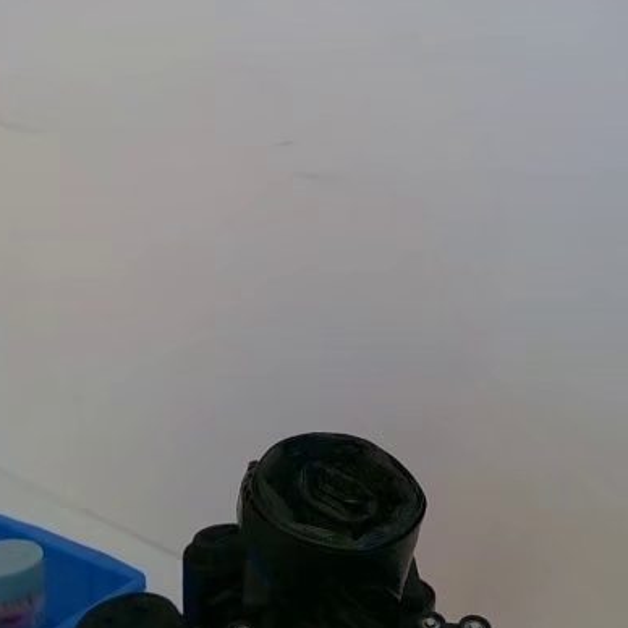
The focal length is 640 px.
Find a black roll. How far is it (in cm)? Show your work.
Location: (330, 509)
Edge pixels: (254, 570), (408, 570)
Size in the image = 408 − 254 = 154 px
Physical size ≈ 3.4 cm
Depth = focal length × physical size ÷ size in the image = 640 × 3.4 ÷ 154 = 14.1 cm
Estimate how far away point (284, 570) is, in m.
0.138
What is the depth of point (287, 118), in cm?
44.7
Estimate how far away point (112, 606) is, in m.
0.261
